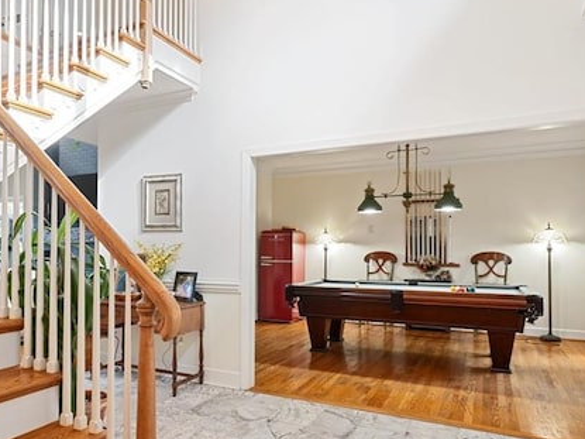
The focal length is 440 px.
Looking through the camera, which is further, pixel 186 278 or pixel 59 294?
pixel 186 278

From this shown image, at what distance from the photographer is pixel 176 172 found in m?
4.13

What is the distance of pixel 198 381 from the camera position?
12.6 ft

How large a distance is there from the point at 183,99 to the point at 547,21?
286 centimetres

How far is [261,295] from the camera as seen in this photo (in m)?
7.33

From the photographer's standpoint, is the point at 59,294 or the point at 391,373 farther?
the point at 391,373

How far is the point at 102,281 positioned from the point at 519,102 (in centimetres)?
297

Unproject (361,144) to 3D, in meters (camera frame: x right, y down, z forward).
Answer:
(0.53, -0.59, 3.64)

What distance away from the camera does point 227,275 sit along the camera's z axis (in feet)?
12.7

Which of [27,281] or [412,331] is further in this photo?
[412,331]

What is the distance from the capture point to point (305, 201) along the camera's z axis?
26.3ft

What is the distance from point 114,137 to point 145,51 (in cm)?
135

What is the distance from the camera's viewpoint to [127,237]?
4.35 meters

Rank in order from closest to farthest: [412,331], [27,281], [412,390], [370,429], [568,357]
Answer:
[27,281] → [370,429] → [412,390] → [568,357] → [412,331]

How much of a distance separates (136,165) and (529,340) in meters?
5.61

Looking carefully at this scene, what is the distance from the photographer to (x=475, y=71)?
133 inches

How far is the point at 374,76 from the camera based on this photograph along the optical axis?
3623 mm

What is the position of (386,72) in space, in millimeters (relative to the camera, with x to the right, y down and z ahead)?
(704, -1127, 3596)

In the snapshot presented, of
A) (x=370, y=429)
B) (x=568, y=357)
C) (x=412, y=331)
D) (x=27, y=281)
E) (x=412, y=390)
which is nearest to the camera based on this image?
(x=27, y=281)

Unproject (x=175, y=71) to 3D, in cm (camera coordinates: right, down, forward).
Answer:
(-103, -128, 376)

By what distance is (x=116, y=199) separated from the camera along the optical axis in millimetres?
4395

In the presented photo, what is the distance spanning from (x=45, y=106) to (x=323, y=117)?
83.5 inches

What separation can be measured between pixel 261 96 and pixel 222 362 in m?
2.40
